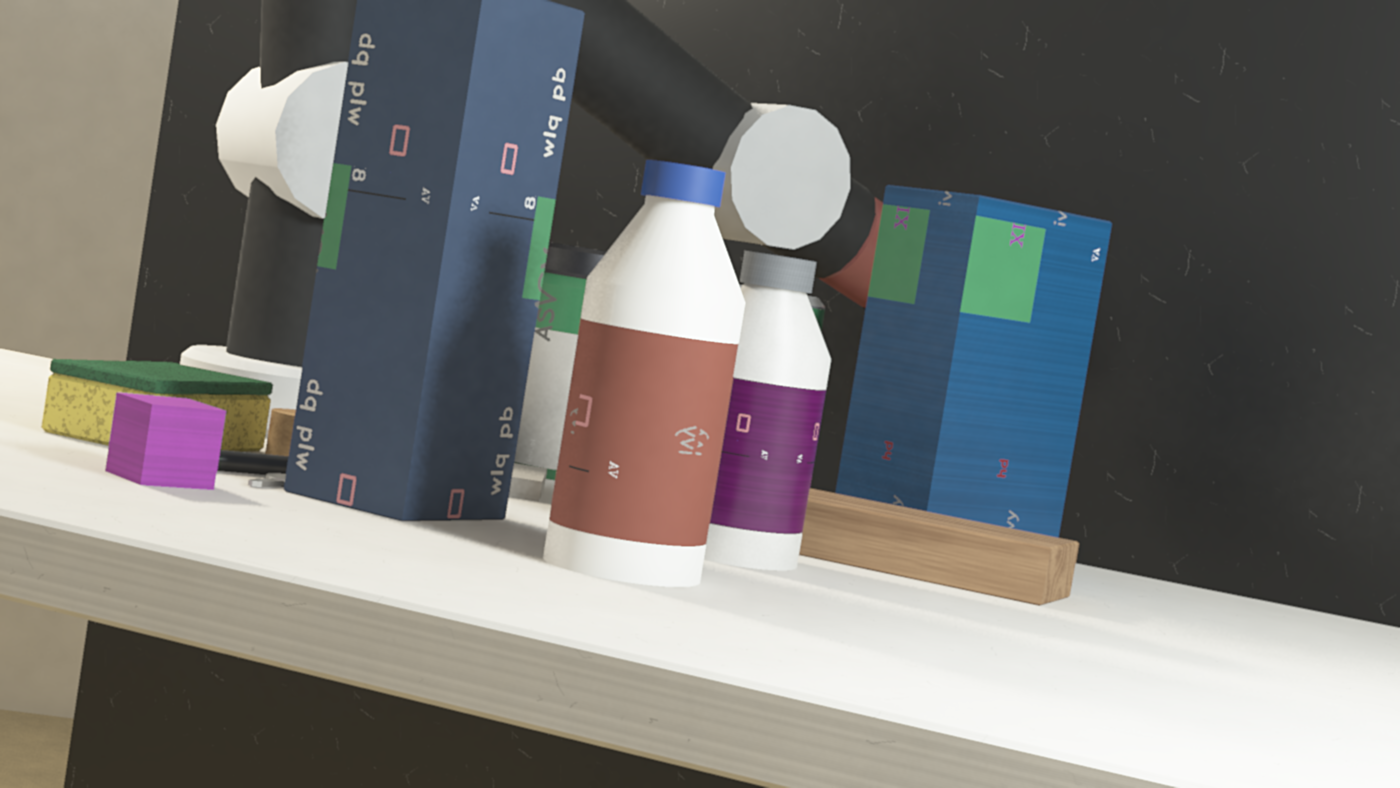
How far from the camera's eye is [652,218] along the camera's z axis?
86.9 cm

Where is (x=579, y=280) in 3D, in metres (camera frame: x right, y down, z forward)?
(-0.059, -0.056, 1.162)

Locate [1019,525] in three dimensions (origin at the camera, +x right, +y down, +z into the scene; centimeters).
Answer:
(14.9, 6.1, 110.1)

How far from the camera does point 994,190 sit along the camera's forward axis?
153.8cm

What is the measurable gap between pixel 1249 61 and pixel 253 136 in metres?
0.651

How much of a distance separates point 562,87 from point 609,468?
0.188m

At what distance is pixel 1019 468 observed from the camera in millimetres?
1095

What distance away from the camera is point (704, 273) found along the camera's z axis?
86.2cm

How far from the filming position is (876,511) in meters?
1.016

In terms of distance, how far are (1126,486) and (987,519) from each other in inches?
17.38

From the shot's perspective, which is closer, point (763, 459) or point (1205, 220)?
point (763, 459)

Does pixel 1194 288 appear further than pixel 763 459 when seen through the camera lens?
Yes

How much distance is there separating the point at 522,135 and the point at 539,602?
0.242 meters

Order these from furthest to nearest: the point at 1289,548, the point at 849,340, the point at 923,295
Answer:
the point at 849,340, the point at 1289,548, the point at 923,295

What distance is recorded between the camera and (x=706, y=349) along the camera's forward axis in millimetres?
861

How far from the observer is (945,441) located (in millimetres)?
1063

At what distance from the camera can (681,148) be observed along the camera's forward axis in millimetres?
1281
